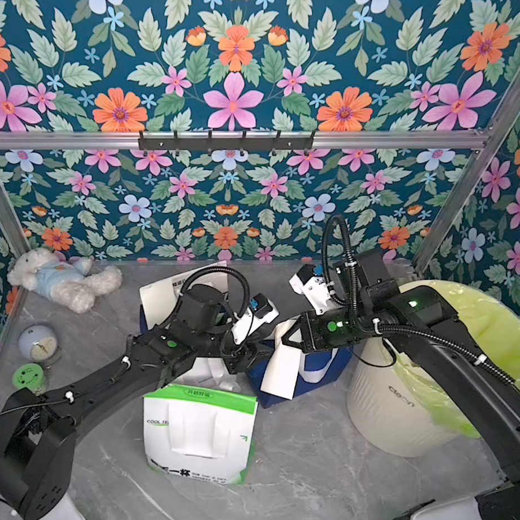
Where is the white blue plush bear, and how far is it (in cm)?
(70, 284), 104.1 cm
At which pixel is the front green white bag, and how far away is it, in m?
(200, 424), 0.724 m
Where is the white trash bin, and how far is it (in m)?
(384, 399), 0.710 m
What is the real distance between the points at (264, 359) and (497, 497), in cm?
39.5
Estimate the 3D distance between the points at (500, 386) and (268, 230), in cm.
79.4
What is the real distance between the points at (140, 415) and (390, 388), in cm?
44.5
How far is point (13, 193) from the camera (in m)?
1.08
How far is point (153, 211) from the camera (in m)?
1.13
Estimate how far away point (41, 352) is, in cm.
98.2
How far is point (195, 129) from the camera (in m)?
0.95
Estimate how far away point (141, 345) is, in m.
0.61
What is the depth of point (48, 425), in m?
0.48
